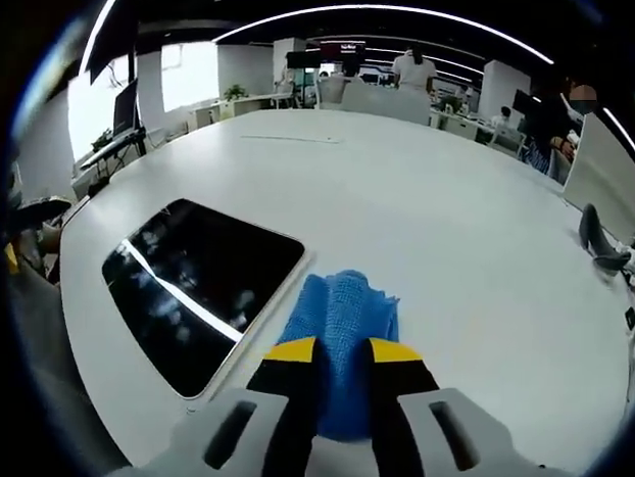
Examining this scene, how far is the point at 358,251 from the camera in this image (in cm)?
18.6

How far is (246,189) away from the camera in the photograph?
0.284m

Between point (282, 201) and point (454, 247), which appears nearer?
point (454, 247)

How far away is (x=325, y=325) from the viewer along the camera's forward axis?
0.105 m

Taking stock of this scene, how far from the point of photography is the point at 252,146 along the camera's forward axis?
46.1 cm

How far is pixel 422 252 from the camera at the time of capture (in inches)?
7.24

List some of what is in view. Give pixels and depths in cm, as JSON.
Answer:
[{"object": "cloth", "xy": [344, 322], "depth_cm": 10.1}]

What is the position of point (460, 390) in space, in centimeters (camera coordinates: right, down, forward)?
(8.8, 9.6, 8.7)

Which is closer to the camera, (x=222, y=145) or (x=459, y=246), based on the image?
(x=459, y=246)

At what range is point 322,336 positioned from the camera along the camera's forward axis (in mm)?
101

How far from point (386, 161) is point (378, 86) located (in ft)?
2.589

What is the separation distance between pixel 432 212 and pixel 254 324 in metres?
0.229

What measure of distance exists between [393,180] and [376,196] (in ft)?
0.226

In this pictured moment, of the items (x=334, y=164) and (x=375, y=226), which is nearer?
(x=375, y=226)

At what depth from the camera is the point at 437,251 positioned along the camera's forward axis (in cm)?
18.4

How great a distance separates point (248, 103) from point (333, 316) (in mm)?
4067

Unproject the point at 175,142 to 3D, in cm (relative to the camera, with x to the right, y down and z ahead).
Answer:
(-58.9, -39.4, 67.8)

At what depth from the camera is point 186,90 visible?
9.676ft
